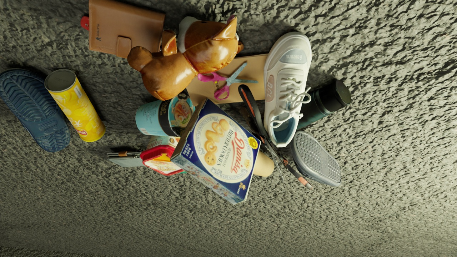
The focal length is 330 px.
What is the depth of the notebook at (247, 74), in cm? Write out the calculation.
Opposite edges: (186, 87), (263, 80)
True size parallel to the image plane ≈ 17.1 cm
Size in the image = sqrt((263 - 186)^2 + (87 - 80)^2) = 77 px
Distance from the camera = focal length * true size / size in the image = 330 * 17.1 / 77 = 73.3 cm
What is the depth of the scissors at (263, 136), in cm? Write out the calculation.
Opposite edges: (239, 85), (283, 178)
True size parallel to the image plane ≈ 22.3 cm
Size in the image = sqrt((283 - 239)^2 + (178 - 85)^2) = 103 px
Distance from the camera = focal length * true size / size in the image = 330 * 22.3 / 103 = 71.4 cm
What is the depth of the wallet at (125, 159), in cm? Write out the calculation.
Opposite edges: (108, 159), (141, 159)
True size parallel to the image plane ≈ 10.8 cm
Size in the image = 141 - 108 = 33 px
Distance from the camera = focal length * true size / size in the image = 330 * 10.8 / 33 = 108.0 cm
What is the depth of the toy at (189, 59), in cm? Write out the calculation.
Opposite edges: (142, 78), (237, 23)
True size parallel to the image plane ≈ 19.8 cm
Size in the image = sqrt((237 - 142)^2 + (78 - 23)^2) = 110 px
Distance from the camera = focal length * true size / size in the image = 330 * 19.8 / 110 = 59.4 cm
